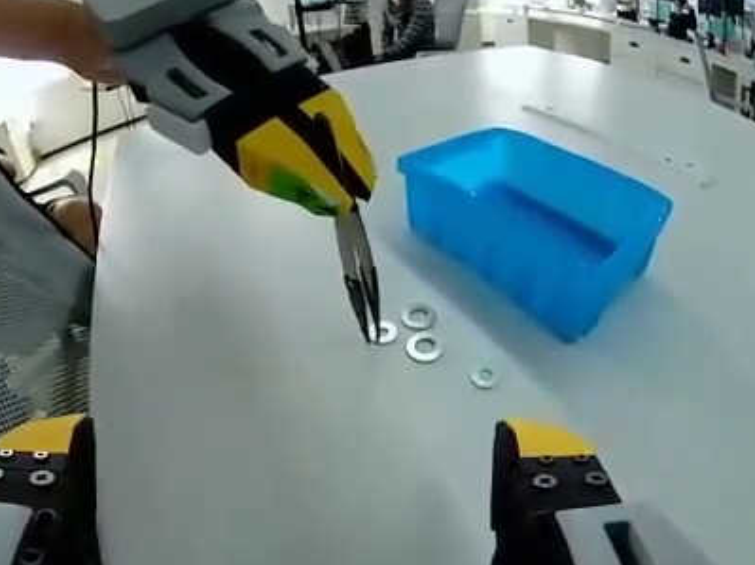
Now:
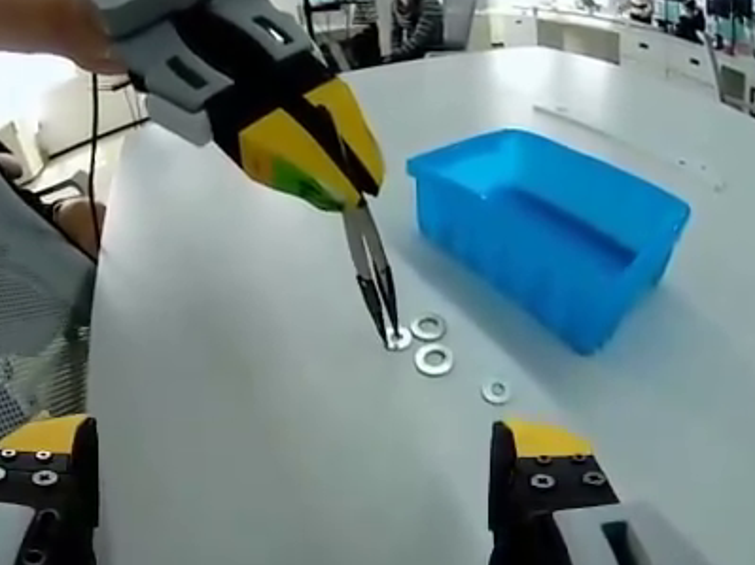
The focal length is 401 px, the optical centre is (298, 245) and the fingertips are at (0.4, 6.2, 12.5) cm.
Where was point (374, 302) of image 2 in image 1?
[359, 301]
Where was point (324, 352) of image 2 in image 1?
[318, 345]
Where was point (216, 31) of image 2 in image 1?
[214, 43]
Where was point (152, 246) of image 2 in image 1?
[148, 244]
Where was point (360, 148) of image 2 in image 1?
[353, 156]
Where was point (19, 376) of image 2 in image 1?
[20, 371]
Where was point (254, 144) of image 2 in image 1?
[251, 152]
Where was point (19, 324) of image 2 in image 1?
[19, 320]
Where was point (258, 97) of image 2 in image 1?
[255, 107]
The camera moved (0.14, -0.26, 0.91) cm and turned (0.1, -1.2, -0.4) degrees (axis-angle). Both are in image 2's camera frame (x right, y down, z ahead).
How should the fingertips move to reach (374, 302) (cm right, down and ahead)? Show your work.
In image 1: (359, 301)
Lens distortion: small
Without the rotation = (359, 301) rotated by (-0.1, 1.2, 0.4) degrees = (367, 302)
Disparity in x = 367 - 374 = -7 px, too small to triangulate
Depth ≈ 16.9 cm
Right of the camera = (x - centre x) · depth / focal length = (374 - 298) · 16.9 / 401 = 3.2 cm
Down from the camera = (y - centre y) · depth / focal length = (302 - 245) · 16.9 / 401 = 2.4 cm
Offset = (right, down, depth) - fingertips = (3.2, 2.4, 16.9) - (0.4, 6.2, 12.5) = (2.8, -3.8, 4.4) cm
Between the fingers? no
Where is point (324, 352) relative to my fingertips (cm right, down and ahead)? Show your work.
In image 1: (318, 345)
Lens distortion: small
Without the rotation = (318, 345) rotated by (-0.1, 1.2, 0.4) degrees = (326, 346)
Disparity in y = 346 - 352 = -6 px, too small to triangulate
Depth ≈ 20.3 cm
Right of the camera ≈ 1.3 cm
Down from the camera ≈ 5.6 cm
Offset = (right, down, depth) - fingertips = (1.3, 5.6, 20.3) - (0.4, 6.2, 12.5) = (0.9, -0.6, 7.8) cm
Between the fingers? no
